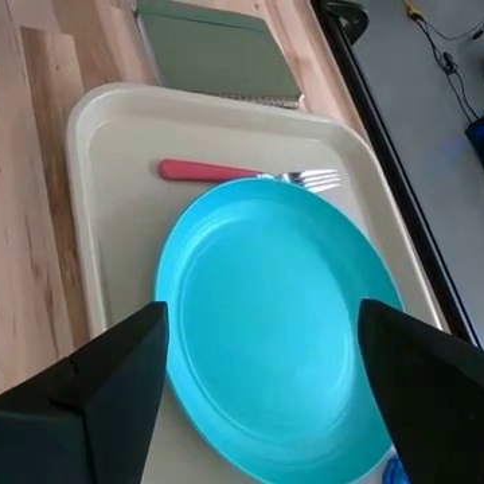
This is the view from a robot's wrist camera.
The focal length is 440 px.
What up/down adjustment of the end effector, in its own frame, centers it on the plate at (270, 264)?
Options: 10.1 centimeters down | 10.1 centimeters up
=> 10.1 centimeters down
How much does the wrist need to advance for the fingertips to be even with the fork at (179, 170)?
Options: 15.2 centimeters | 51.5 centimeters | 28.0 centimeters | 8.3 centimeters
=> 28.0 centimeters
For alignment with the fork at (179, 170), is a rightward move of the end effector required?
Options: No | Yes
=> No
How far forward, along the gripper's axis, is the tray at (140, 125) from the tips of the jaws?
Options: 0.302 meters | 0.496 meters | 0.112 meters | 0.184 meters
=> 0.302 meters
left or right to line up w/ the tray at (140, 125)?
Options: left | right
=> left
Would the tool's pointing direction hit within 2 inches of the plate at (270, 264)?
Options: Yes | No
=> No
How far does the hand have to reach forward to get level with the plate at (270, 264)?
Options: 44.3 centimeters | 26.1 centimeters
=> 26.1 centimeters
